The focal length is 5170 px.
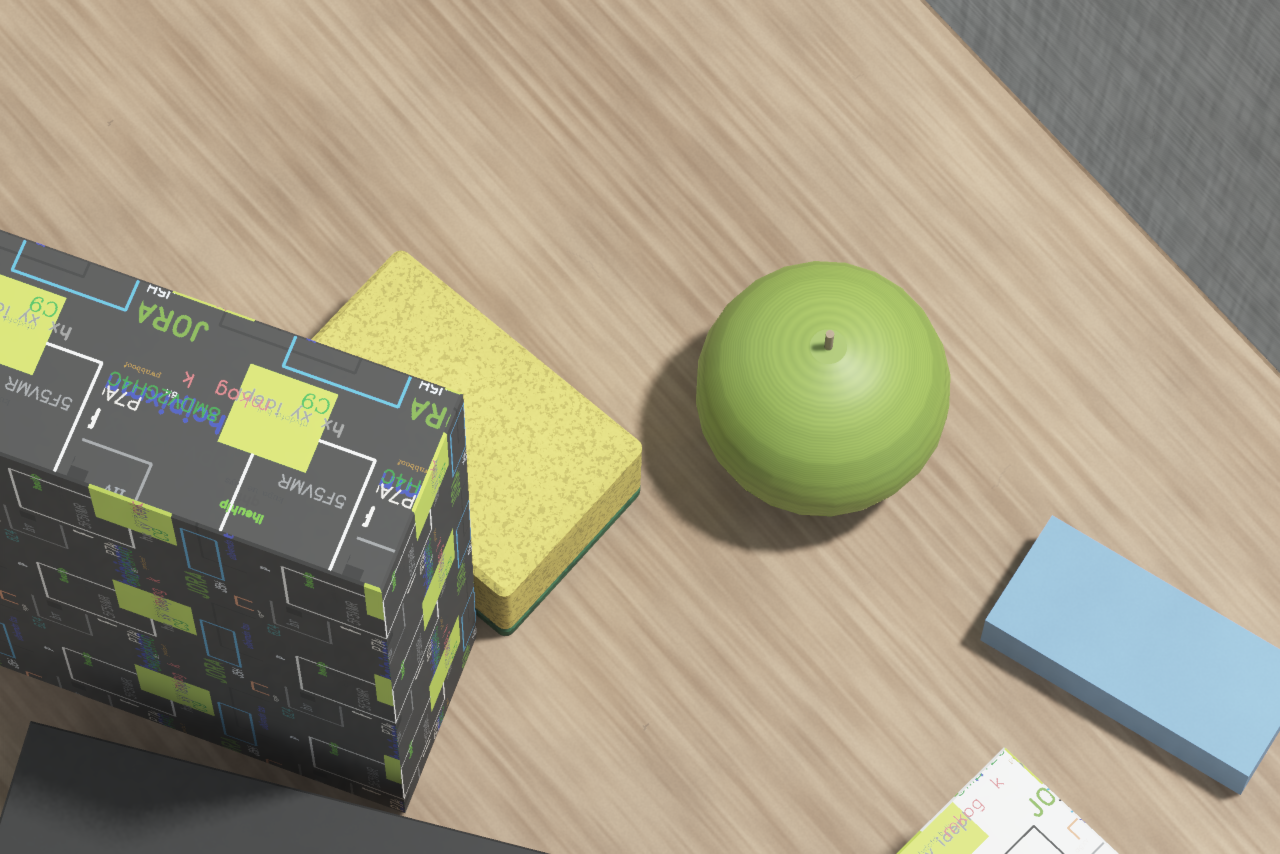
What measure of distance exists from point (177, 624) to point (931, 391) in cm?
23.9

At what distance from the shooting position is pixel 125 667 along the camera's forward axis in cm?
148.6

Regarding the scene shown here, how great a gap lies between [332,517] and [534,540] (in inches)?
7.16

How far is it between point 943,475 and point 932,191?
0.305 feet

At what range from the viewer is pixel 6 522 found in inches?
54.88

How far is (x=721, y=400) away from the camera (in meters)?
1.511

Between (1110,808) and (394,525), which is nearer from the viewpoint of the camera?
(394,525)

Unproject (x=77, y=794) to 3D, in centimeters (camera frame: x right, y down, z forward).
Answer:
(-16.0, 10.5, 147.6)

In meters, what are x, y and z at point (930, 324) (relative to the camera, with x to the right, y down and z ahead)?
(0.086, -0.030, 1.525)

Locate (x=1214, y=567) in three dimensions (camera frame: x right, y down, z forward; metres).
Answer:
(0.172, 0.042, 1.552)

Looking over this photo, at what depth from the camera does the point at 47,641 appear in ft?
4.892

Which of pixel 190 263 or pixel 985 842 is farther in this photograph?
pixel 190 263

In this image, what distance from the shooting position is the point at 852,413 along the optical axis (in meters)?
1.498

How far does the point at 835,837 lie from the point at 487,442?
155mm

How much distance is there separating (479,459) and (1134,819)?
0.220m

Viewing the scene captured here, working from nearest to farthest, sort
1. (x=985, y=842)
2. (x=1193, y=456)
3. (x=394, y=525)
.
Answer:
1. (x=394, y=525)
2. (x=985, y=842)
3. (x=1193, y=456)

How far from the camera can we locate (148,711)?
1.522 metres

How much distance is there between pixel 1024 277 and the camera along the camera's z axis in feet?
5.196

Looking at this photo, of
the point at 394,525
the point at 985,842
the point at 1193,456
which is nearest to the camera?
the point at 394,525

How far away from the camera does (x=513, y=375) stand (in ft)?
5.009

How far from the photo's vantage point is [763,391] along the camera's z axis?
1501mm

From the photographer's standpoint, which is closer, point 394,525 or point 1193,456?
point 394,525

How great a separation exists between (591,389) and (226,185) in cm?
13.1
